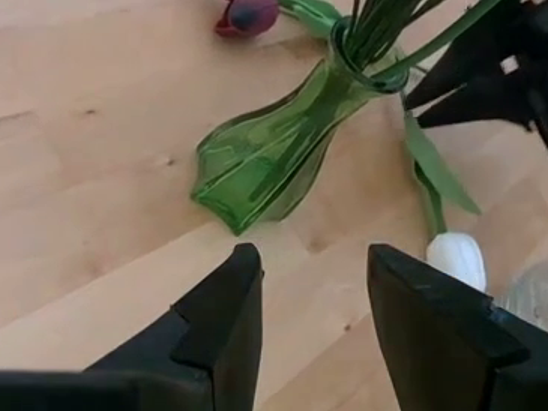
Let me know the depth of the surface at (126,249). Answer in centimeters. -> about 24.4 centimeters
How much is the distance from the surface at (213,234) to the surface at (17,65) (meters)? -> about 0.138 meters
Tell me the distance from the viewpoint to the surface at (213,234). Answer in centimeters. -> about 27.0 centimeters
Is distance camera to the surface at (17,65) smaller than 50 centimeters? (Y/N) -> Y
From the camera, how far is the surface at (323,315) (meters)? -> about 0.283 meters
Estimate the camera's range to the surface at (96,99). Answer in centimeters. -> about 26.6 centimeters
